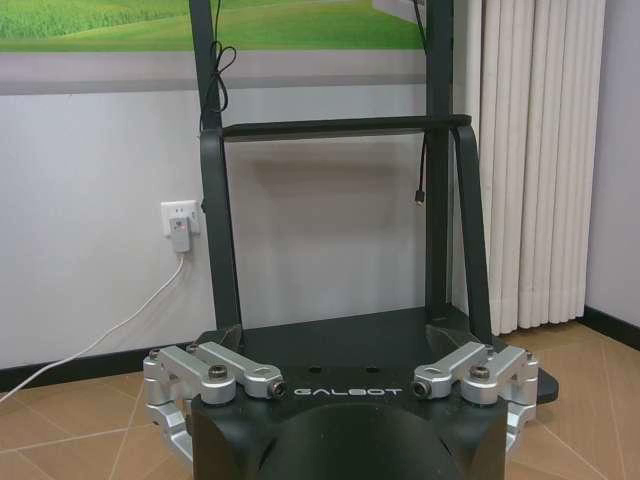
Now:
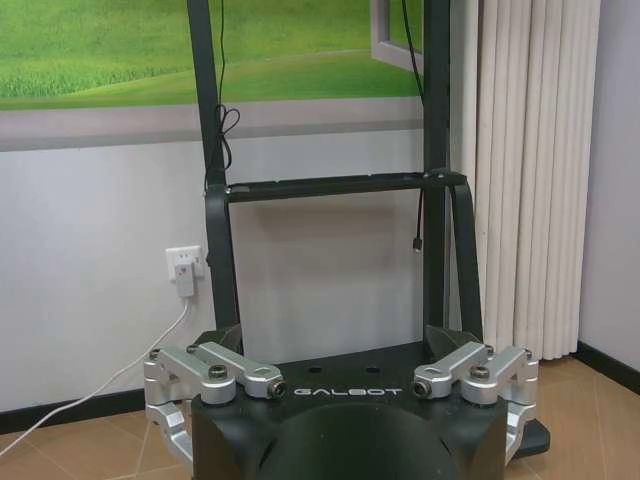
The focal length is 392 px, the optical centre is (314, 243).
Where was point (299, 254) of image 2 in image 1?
[298, 212]
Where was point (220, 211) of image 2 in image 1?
[215, 151]
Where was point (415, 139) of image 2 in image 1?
[417, 94]
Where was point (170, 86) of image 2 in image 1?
[165, 31]
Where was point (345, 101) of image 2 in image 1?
[345, 52]
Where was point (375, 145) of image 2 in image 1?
[376, 99]
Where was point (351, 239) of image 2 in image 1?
[351, 197]
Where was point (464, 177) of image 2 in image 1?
[470, 118]
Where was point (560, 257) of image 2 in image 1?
[567, 215]
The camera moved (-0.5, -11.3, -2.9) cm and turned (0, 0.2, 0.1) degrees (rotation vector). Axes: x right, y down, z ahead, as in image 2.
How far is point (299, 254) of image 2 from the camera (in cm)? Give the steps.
Match in image 1: (298, 212)
Lens distortion: small
With the camera's turn undone = (298, 212) rotated by (0, -0.2, -0.1) degrees = (297, 212)
Disparity in y = 212 - 254 = -42 px
Pixels from centre = 212 - 243 = -31 px
Depth = (focal length * move down - pixels from centre * move ahead) / disparity = (392 * (-11.3) - (-31) * (-2.9)) / (-42) = (-4429.6 - 89.9) / (-42) = -4519.5 / (-42) = 107.6 cm
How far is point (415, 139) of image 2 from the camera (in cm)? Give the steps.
Match in image 1: (417, 94)
Lens distortion: small
With the camera's turn undone = (417, 94) rotated by (0, -0.2, -0.1) degrees = (415, 94)
Disparity in y = 94 - 139 = -45 px
Pixels from centre = 94 - 243 = -149 px
Depth = (focal length * move down - pixels from centre * move ahead) / disparity = (392 * (-11.3) - (-149) * (-2.9)) / (-45) = (-4429.6 - 432.1) / (-45) = -4861.7 / (-45) = 108.0 cm
